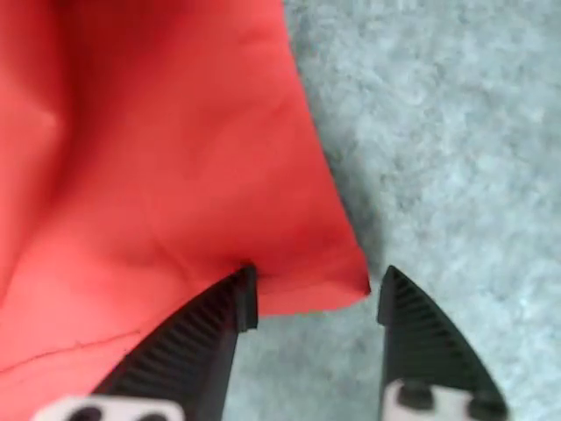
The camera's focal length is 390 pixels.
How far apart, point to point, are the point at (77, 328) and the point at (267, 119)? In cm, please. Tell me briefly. Just about 9.6 cm.
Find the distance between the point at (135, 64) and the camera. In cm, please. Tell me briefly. Somewhere near 10.3 cm.
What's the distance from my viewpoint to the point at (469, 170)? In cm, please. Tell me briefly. About 11.7 cm.
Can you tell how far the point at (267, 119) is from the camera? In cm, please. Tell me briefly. 10.7 cm, roughly.
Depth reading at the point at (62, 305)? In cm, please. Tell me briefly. Looks like 13.2 cm.
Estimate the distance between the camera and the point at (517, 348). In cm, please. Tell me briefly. It's about 14.0 cm away.
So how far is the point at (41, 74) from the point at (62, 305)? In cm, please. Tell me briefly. Roughly 7.4 cm.
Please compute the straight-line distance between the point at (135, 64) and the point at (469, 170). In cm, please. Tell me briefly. 9.8 cm or so.
